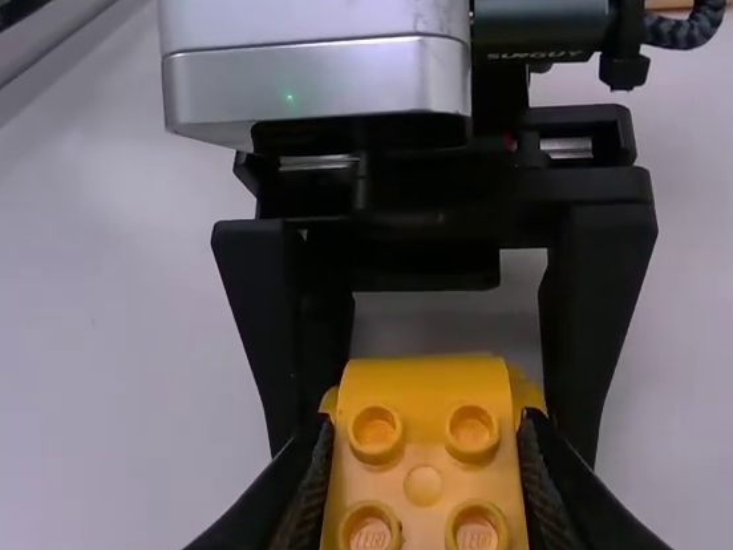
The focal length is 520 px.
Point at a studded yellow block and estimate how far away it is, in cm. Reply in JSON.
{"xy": [425, 484], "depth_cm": 8.6}
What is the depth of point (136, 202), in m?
0.243
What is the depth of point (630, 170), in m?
0.116
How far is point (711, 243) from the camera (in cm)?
19.7
